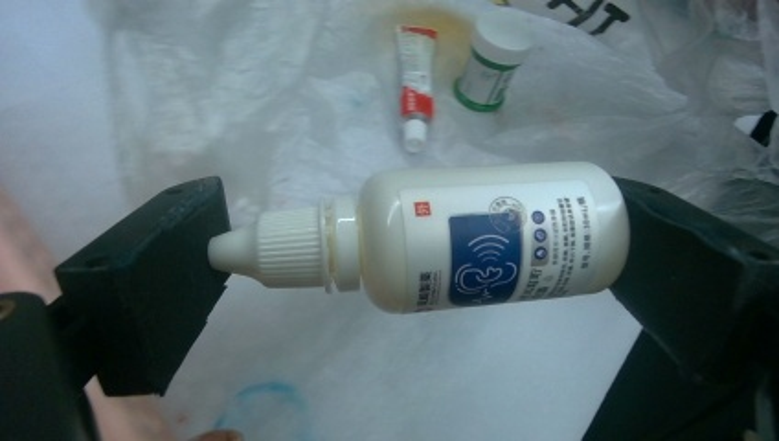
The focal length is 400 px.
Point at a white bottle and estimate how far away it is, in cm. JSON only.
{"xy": [456, 237], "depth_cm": 7.0}
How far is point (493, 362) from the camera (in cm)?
20.1
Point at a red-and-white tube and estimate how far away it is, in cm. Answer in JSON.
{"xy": [417, 37], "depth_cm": 30.5}
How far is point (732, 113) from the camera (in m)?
0.221
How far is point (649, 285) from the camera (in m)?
0.074
